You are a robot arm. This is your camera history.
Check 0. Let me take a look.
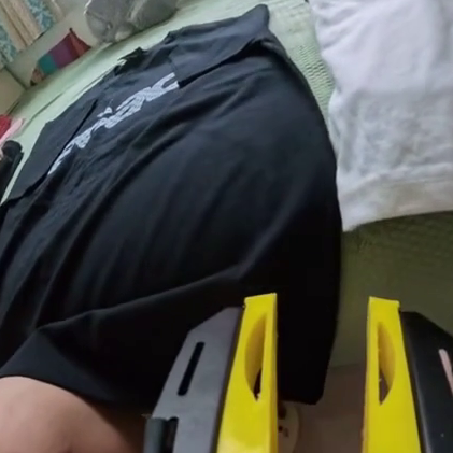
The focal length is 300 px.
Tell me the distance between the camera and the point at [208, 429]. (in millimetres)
63 millimetres
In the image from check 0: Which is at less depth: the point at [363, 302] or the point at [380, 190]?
The point at [380, 190]
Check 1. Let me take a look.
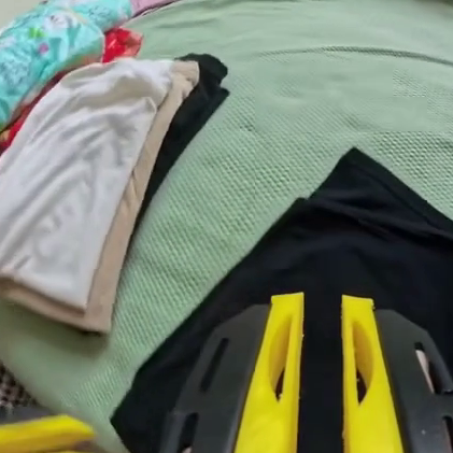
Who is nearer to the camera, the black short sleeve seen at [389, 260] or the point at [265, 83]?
The black short sleeve seen at [389, 260]
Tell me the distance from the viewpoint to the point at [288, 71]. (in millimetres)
474 millimetres
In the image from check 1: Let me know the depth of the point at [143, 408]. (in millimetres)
284 millimetres
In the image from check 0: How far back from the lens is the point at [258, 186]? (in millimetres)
227 millimetres
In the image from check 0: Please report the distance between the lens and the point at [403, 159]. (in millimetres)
147 millimetres
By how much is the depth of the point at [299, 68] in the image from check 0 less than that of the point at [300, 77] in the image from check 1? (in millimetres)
131 millimetres
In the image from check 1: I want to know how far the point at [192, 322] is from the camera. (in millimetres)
312 millimetres
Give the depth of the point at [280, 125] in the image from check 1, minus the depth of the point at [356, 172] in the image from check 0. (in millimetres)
236 millimetres
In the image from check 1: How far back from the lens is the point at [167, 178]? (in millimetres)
420 millimetres
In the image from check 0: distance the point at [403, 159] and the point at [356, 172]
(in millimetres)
31 millimetres
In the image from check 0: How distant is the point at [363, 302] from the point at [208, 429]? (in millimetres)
163 millimetres
